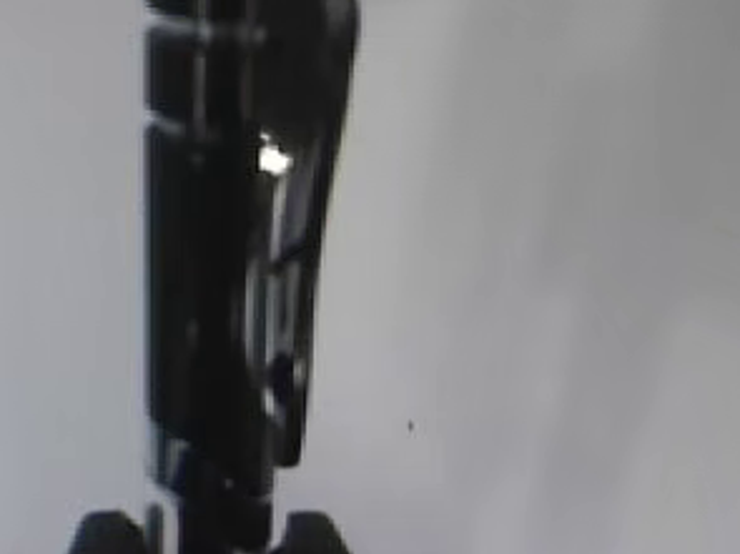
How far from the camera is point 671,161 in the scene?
0.640 feet

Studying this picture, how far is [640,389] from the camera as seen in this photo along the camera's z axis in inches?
8.06

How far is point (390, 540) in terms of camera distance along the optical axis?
0.207 metres

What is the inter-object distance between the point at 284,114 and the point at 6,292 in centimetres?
11.1

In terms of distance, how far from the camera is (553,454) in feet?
0.677

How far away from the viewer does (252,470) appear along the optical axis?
10.2 centimetres

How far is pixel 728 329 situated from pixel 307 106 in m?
0.127

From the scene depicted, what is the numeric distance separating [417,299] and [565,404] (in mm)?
30

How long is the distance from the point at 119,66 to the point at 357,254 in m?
0.047

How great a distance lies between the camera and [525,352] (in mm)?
201

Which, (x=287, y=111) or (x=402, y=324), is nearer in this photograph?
(x=287, y=111)

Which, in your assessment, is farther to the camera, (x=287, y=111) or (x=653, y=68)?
(x=653, y=68)

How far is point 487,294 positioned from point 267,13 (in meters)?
0.115

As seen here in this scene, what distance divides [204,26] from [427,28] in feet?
0.336

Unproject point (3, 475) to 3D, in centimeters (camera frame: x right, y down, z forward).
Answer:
(-6.0, 3.3, 19.7)

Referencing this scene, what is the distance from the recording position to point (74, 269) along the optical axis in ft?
0.623

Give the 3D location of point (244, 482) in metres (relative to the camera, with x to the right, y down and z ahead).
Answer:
(-0.010, 0.017, 0.102)

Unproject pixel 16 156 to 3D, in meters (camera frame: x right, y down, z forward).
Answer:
(-0.054, -0.019, 0.184)

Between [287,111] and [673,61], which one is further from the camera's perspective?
[673,61]

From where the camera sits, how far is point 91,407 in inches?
7.71

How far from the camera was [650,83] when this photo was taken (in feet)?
0.629
